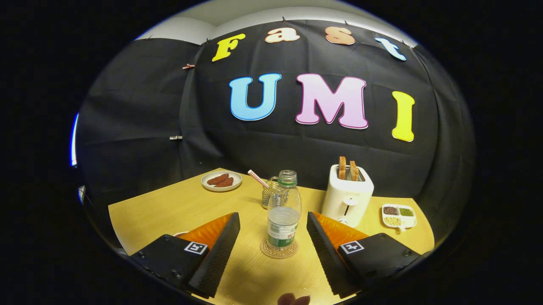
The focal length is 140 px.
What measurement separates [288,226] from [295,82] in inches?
26.68

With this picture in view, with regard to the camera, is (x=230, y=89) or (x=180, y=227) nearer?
(x=180, y=227)

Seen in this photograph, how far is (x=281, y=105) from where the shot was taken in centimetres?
64.0

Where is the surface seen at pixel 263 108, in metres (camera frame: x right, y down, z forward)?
(-0.060, -0.295, 0.679)

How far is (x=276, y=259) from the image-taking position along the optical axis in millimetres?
213

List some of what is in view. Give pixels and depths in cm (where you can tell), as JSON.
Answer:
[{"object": "glass cup", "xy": [269, 192]}, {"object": "white toaster", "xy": [347, 196], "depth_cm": 27.3}, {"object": "clear plastic bottle", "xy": [283, 212]}, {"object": "wooden table", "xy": [169, 207], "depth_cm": 36.7}, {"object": "plate", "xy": [221, 180], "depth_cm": 62.4}, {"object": "round coaster", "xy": [278, 250], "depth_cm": 23.1}]

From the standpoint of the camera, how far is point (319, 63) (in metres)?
0.509

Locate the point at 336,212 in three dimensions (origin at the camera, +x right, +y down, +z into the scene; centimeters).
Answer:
(14.9, 15.2, 29.2)

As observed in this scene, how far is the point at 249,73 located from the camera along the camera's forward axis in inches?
26.02

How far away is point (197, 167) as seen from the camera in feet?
3.220

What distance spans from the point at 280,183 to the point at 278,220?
7.1 centimetres

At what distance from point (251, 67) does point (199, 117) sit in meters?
0.553

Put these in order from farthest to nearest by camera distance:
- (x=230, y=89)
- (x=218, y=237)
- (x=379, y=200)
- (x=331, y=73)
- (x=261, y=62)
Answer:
(x=230, y=89)
(x=261, y=62)
(x=331, y=73)
(x=379, y=200)
(x=218, y=237)

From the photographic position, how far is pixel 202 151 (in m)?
0.917

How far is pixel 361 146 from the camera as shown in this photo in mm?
534

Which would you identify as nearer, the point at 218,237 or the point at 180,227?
the point at 218,237

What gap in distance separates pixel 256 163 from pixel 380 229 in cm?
68.8

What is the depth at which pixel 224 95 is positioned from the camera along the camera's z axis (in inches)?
29.86
